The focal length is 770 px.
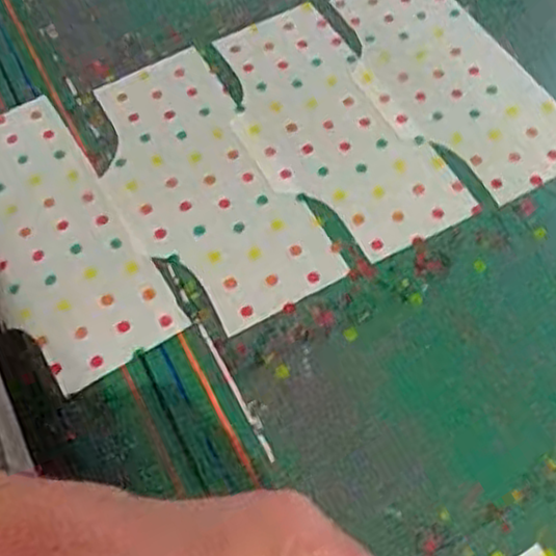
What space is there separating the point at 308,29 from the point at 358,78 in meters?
0.086

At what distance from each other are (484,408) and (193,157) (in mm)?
329

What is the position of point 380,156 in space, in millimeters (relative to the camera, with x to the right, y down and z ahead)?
(87, -103, 644)

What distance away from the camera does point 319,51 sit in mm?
728

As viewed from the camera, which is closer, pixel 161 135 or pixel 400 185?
pixel 400 185

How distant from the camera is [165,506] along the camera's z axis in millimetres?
382

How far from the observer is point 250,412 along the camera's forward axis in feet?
1.775

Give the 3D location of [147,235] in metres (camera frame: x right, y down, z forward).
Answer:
(-0.105, -0.035, 0.633)

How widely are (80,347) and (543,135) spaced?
417mm

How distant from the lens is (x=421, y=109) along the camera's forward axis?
2.201ft

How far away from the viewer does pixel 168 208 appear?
2.118 feet

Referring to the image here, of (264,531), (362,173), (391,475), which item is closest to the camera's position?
(264,531)

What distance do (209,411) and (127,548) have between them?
0.185 metres

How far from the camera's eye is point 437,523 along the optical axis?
487 mm

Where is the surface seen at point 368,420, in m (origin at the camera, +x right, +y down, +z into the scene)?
(0.063, 0.098, 0.529)

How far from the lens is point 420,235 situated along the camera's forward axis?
0.601 m

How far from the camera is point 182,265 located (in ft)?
2.014

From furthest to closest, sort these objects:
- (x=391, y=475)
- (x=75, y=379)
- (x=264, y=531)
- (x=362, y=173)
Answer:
(x=362, y=173) > (x=75, y=379) > (x=391, y=475) > (x=264, y=531)

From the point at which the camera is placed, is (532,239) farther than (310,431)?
Yes

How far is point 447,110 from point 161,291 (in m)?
0.294

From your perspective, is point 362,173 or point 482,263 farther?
point 362,173

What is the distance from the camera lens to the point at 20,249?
2.124 feet

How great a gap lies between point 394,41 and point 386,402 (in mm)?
365
